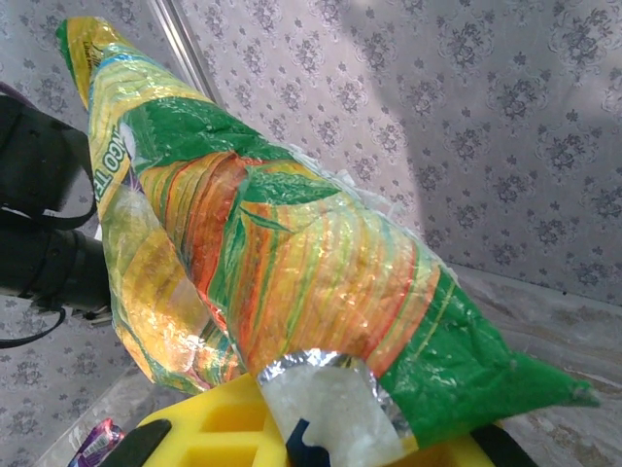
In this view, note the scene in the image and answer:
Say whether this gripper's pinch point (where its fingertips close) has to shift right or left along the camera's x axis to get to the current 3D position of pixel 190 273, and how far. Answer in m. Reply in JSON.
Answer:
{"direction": "left", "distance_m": 0.027}

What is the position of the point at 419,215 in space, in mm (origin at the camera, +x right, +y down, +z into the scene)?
(184, -32, 652)

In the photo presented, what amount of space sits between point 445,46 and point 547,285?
399mm

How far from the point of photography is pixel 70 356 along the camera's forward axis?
0.653 meters

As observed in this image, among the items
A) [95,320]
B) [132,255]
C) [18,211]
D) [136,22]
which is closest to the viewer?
[132,255]

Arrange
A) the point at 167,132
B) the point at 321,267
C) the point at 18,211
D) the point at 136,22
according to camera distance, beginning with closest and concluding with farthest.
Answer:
the point at 321,267, the point at 167,132, the point at 18,211, the point at 136,22

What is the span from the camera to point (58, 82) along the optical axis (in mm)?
556

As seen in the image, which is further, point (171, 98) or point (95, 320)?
point (95, 320)

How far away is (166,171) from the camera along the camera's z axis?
0.265ft

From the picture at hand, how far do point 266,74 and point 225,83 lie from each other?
114 millimetres

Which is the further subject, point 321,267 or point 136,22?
point 136,22

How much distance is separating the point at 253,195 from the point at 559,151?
49.8 centimetres

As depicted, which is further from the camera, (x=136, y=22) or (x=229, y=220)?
(x=136, y=22)

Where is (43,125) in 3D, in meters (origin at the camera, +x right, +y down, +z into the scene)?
(-0.175, -0.071, 0.245)

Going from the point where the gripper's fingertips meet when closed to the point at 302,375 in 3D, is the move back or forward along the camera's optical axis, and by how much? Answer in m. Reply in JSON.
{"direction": "back", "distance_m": 0.035}

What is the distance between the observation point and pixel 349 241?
65mm

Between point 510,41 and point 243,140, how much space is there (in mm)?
439

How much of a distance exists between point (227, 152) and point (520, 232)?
0.578 meters

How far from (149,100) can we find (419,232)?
0.633 metres

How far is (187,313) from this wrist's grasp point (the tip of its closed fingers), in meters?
0.039

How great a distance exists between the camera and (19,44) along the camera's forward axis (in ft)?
1.683

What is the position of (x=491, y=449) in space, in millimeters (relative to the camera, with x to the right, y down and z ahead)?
(26, 31, 55)

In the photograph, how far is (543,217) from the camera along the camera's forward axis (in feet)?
1.709

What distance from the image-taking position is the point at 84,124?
0.595 m

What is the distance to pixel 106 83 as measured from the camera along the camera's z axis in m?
0.097

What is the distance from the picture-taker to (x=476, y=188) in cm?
55.2

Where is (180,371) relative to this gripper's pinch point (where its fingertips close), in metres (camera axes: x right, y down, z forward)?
(-0.037, 0.002, 0.010)
